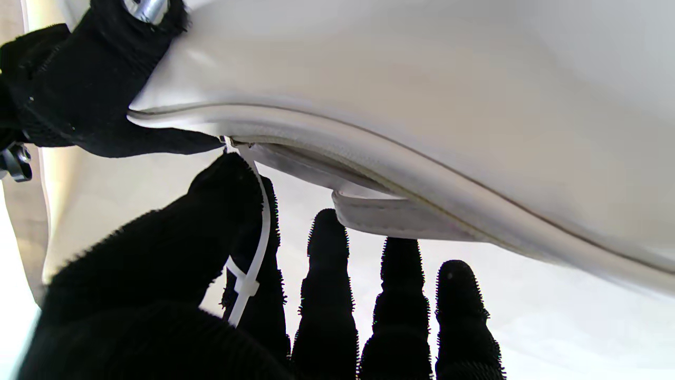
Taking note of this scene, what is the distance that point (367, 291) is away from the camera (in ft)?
1.581

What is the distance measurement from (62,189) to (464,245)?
1.009m

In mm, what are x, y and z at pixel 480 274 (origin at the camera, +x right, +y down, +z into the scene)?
(223, 111, 427)

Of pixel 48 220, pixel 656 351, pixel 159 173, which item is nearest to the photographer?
pixel 656 351

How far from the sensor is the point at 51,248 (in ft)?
2.804

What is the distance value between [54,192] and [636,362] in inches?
50.66

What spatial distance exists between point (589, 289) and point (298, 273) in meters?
0.434

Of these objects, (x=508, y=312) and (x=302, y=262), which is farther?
(x=302, y=262)

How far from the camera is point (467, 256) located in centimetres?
43.0

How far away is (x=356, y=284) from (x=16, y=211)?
1.091 metres

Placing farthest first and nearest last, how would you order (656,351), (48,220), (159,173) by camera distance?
(48,220)
(159,173)
(656,351)

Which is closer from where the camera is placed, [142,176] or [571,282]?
[571,282]

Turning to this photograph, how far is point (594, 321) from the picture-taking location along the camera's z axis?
387 mm

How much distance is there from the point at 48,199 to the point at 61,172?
0.119 metres

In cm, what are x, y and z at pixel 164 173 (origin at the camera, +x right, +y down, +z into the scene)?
(-36.0, -5.8, 62.4)

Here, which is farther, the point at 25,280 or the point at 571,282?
the point at 25,280

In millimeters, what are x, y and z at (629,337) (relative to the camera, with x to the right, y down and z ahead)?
(400, 183, 376)

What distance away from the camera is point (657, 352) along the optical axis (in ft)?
1.203

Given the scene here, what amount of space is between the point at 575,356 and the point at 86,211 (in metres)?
1.070

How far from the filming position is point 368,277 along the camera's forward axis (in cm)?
48.0

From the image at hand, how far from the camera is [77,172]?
74.4 centimetres

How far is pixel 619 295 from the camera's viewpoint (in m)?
0.374

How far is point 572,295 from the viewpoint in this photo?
1.286 feet
